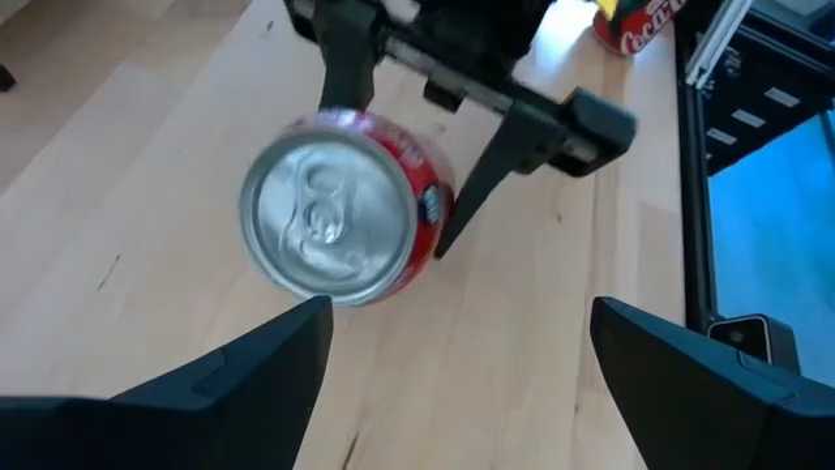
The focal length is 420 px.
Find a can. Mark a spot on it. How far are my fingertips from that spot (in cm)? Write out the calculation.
Where the fingertips would meet: at (460, 313), depth ≈ 11.0 cm
Can: at (346, 206), depth ≈ 15.4 cm
Forward = object depth − fingertip depth = 15.4 − 11.0 = 4.4 cm
Right of the fingertips ≈ -3.7 cm
Down from the fingertips ≈ -3.1 cm
Distance = √(forward² + right² + down²) = √(4.4² + (-3.7)² + (-3.1)²) = 6.5 cm
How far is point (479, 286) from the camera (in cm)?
30.0
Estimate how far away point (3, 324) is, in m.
0.218
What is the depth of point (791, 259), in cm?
167.1
